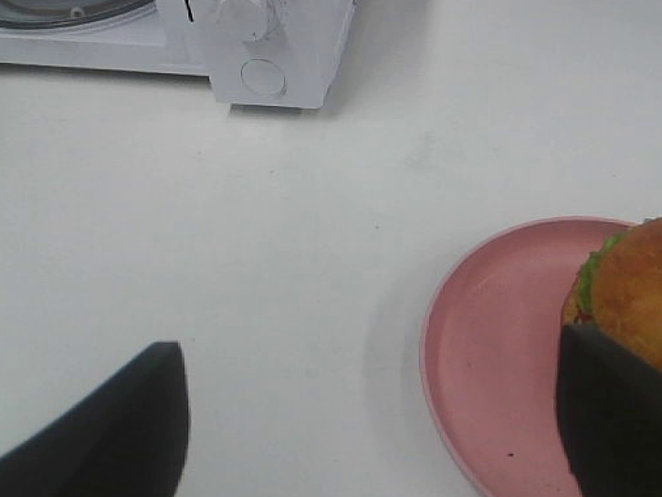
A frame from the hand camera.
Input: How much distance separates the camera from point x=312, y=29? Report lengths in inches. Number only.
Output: 18.6
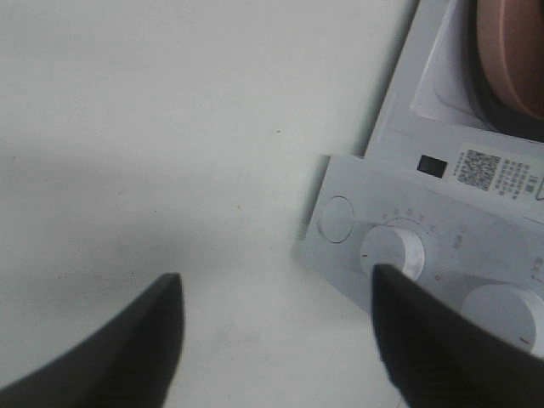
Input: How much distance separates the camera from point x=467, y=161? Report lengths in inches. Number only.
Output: 9.6
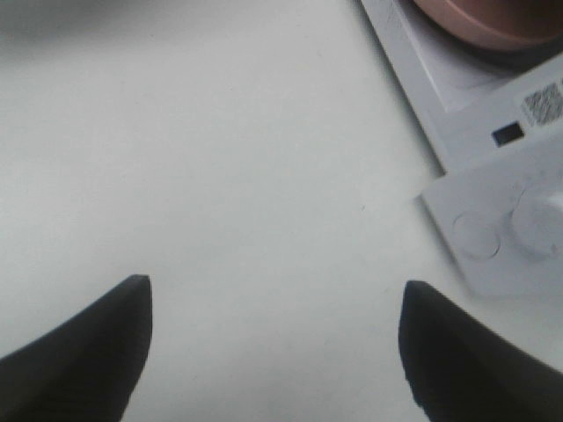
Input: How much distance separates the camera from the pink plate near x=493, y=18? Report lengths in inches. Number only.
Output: 14.4
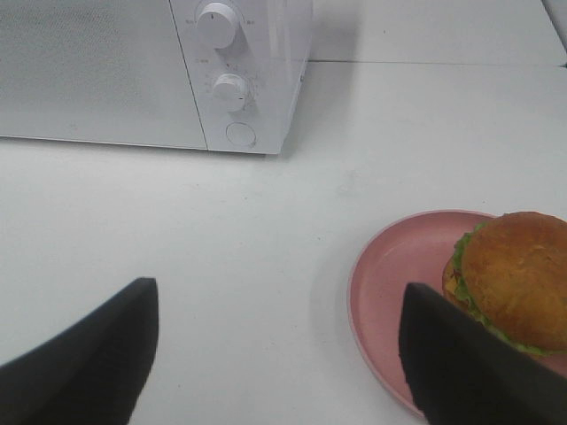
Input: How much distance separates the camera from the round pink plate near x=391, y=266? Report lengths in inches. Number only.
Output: 16.6
